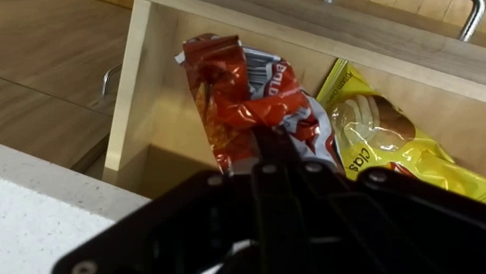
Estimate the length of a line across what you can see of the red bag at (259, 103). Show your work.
Physical size ≈ 4.7 cm
Endpoints: (203, 126), (300, 87)
Size in pixels = √((300 − 203)² + (126 − 87)²) = 105 px
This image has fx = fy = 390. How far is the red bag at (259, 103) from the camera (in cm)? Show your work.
Distance from the camera = focal length × physical size / size in pixels = 390 × 4.7 / 105 = 17.5 cm
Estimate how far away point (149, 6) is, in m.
0.281
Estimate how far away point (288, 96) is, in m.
0.172
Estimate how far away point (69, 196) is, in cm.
27.7
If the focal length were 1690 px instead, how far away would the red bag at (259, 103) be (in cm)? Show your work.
Distance from the camera = focal length × physical size / size in pixels = 1690 × 4.7 / 105 = 75.6 cm
